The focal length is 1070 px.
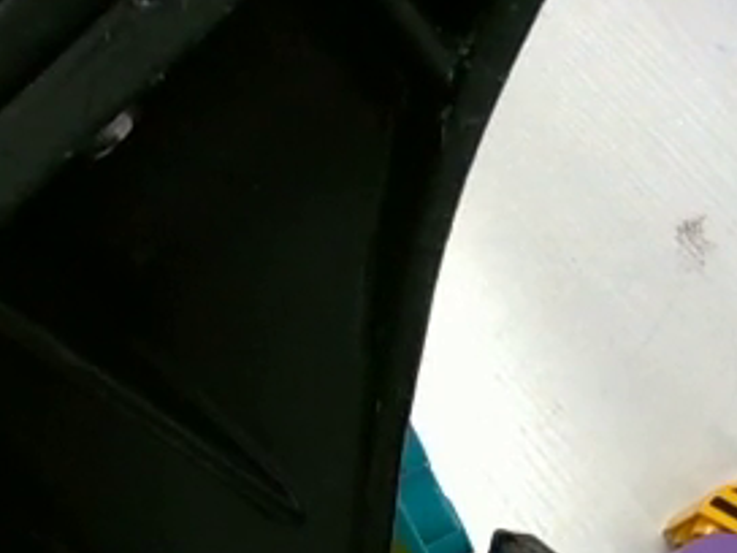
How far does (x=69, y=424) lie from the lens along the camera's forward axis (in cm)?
9.5

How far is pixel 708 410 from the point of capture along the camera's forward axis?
38.2 centimetres

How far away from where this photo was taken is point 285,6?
0.086 m

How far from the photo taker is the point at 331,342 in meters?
0.100

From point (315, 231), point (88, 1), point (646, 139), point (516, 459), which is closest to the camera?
point (88, 1)

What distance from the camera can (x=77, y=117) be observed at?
7.3 centimetres

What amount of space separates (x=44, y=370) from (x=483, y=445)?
11.40 inches

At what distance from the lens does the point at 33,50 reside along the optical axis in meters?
0.072

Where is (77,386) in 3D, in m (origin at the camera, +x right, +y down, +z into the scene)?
(-0.026, 0.010, 0.093)

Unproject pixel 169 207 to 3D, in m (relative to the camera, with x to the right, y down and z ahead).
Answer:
(-0.017, -0.006, 0.091)

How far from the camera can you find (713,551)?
1.076 feet

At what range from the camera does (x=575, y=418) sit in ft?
1.232

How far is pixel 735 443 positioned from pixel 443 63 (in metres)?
0.324

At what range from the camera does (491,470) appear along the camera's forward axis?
365 millimetres

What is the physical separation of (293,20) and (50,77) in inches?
0.87

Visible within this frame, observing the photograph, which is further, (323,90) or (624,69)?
(624,69)

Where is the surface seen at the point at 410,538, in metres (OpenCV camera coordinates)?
(0.005, 0.031, 0.124)

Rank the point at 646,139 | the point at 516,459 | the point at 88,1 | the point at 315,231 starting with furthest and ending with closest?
the point at 646,139 → the point at 516,459 → the point at 315,231 → the point at 88,1

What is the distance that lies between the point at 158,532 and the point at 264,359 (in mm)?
21

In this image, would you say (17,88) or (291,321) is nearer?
(17,88)

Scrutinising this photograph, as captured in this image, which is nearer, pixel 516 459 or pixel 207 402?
pixel 207 402

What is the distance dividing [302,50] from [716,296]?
1.122 ft

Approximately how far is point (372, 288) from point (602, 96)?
35.7cm
